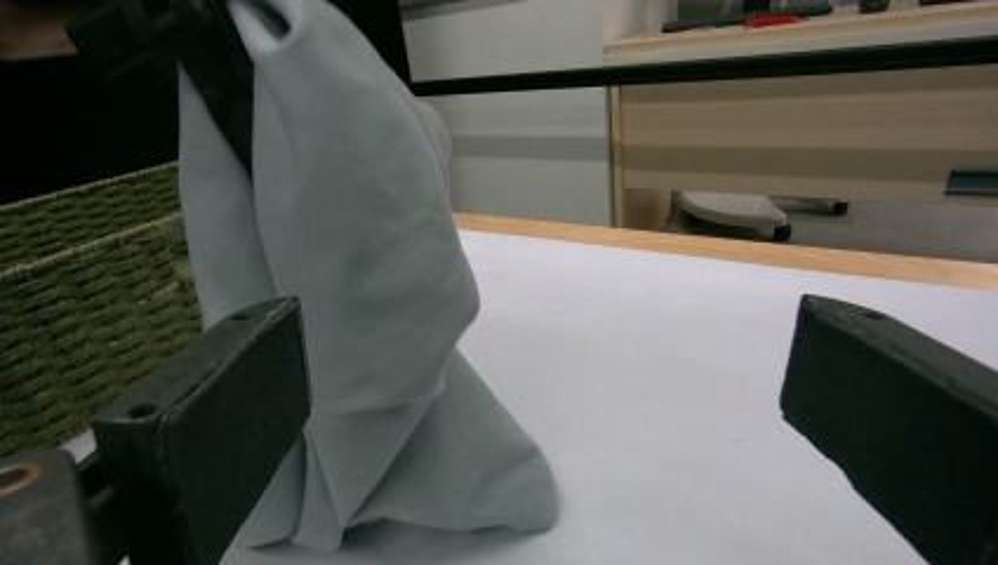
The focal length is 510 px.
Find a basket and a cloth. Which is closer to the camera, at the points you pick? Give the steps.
Basket: at (97, 300), depth ≈ 35.2 cm
Cloth: at (328, 229), depth ≈ 16.3 cm
Comparison: 16.3 < 35.2
Closer to the camera: cloth
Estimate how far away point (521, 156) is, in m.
1.711
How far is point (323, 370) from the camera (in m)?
0.182
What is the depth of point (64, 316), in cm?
33.9
